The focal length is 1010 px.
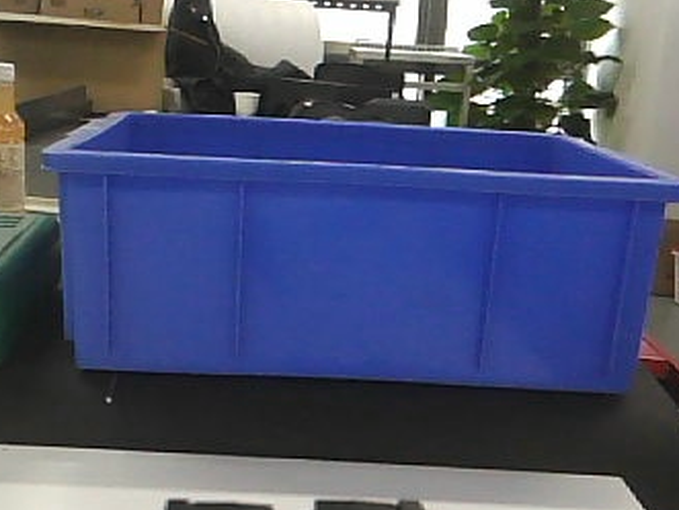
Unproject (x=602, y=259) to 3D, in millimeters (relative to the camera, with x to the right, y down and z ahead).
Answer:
(194, 4, 764)

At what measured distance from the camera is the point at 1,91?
119.8cm

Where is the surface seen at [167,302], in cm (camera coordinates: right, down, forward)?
(-13.0, 3.6, 76.2)

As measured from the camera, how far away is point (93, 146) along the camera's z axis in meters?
0.824

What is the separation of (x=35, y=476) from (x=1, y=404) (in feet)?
0.291

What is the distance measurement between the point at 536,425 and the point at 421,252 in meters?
0.156

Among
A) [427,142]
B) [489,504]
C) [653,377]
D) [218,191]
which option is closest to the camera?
[489,504]

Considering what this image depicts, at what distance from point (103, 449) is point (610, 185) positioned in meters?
0.413

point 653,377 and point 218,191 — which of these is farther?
point 653,377

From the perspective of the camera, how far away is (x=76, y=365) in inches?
30.88

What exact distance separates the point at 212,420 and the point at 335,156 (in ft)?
1.316

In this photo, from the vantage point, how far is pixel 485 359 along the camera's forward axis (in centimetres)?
78.0

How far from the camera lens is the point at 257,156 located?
1.060 meters

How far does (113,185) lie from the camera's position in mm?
735

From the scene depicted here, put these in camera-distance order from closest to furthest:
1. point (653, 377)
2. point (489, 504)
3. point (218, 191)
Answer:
point (489, 504)
point (218, 191)
point (653, 377)

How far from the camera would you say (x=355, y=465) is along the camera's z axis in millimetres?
732

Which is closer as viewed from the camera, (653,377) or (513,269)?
(513,269)

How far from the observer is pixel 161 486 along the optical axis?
0.679 metres

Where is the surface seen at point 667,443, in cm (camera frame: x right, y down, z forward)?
(24.2, 14.0, 75.9)

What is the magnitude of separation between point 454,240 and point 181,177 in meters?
0.205

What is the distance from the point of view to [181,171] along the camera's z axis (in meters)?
0.725

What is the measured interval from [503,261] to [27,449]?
37.5 cm
